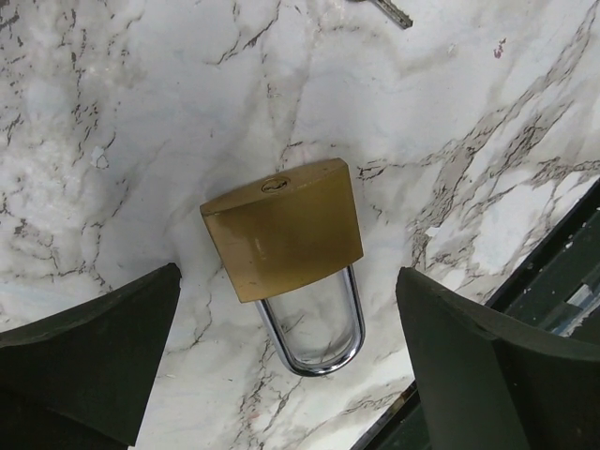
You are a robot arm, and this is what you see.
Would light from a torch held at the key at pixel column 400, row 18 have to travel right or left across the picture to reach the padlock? left
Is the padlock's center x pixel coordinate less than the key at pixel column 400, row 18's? yes
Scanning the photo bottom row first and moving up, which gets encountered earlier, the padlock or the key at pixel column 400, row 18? the padlock
